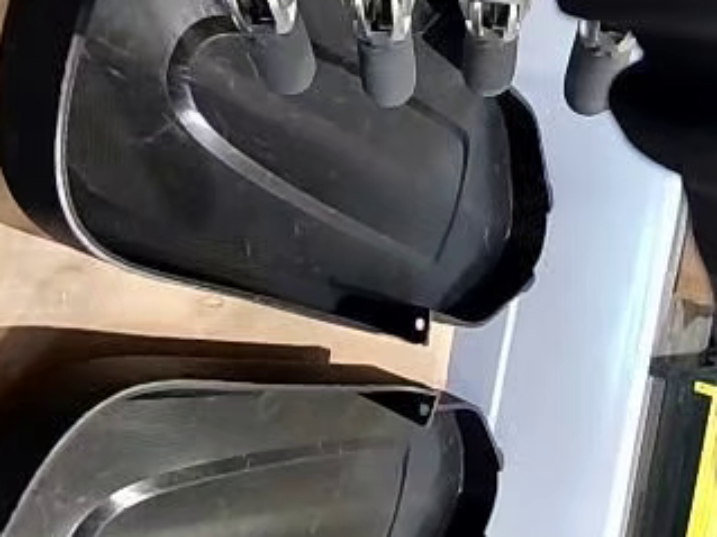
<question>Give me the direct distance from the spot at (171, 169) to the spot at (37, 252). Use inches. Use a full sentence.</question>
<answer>Measured point to point, the spot at (171, 169) and the spot at (37, 252) are 2.0 inches apart.</answer>
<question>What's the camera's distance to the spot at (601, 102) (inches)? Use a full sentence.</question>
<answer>Along the camera's viewing axis, the spot at (601, 102) is 6.5 inches out.</answer>
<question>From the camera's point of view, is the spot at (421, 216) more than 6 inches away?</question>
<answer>yes</answer>
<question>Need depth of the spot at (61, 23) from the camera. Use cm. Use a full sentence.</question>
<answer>Looking through the camera, the spot at (61, 23) is about 18.5 centimetres away.</answer>
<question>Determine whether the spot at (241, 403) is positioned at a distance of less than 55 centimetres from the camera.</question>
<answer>yes</answer>
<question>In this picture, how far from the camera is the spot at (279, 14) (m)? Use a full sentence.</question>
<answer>From the lens, the spot at (279, 14) is about 0.150 metres away.</answer>
